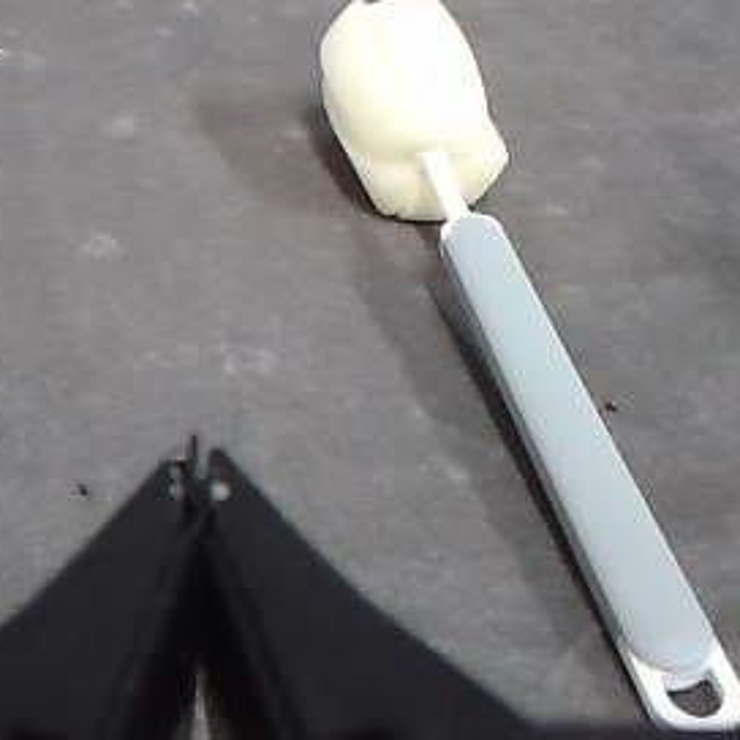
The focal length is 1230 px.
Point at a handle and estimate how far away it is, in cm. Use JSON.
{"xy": [670, 648], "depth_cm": 25.6}
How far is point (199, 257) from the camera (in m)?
0.391
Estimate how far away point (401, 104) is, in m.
0.398
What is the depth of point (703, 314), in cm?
38.0
